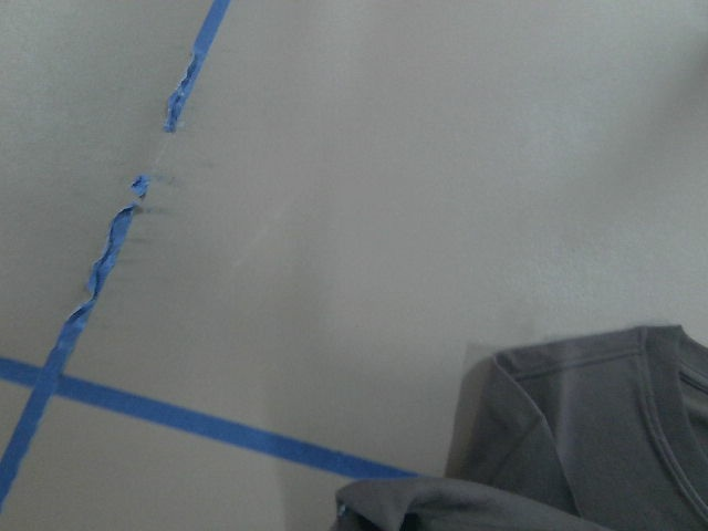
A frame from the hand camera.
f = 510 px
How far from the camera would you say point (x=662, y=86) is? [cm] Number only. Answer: 34.0
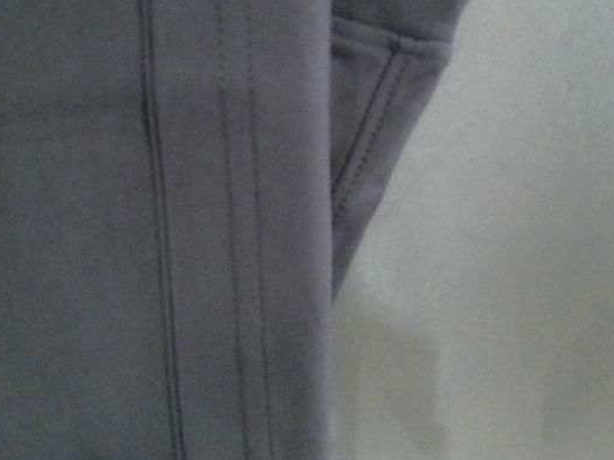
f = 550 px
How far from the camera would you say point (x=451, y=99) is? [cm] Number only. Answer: 14.1
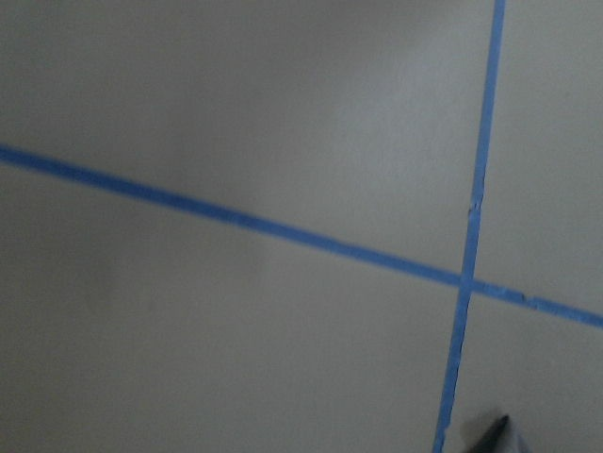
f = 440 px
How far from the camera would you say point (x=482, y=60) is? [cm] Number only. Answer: 33.2
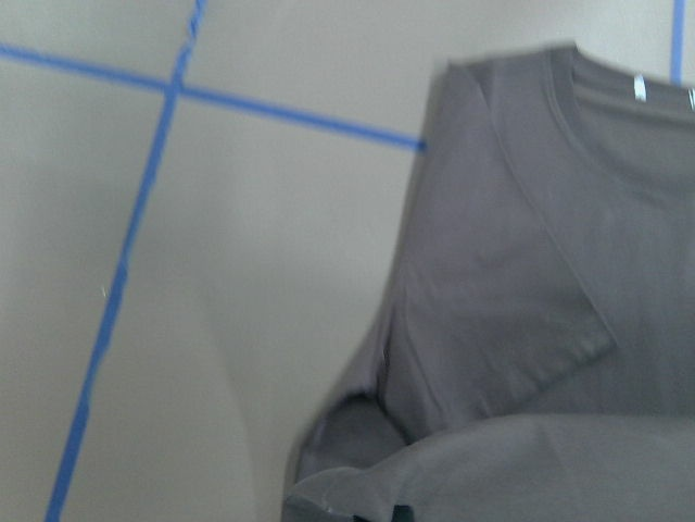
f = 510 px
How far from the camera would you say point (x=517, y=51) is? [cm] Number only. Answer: 41.7
